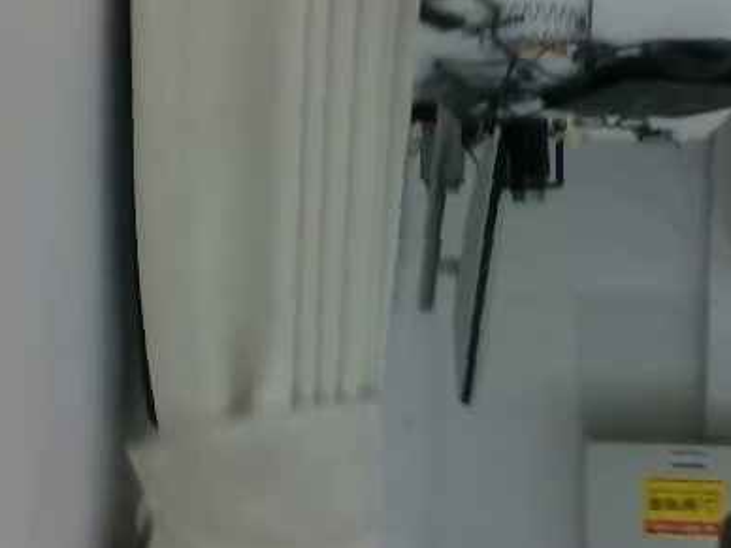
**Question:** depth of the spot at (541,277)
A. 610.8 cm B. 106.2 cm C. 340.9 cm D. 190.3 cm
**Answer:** C. 340.9 cm

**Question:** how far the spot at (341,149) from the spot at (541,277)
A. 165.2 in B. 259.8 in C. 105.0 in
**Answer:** C. 105.0 in

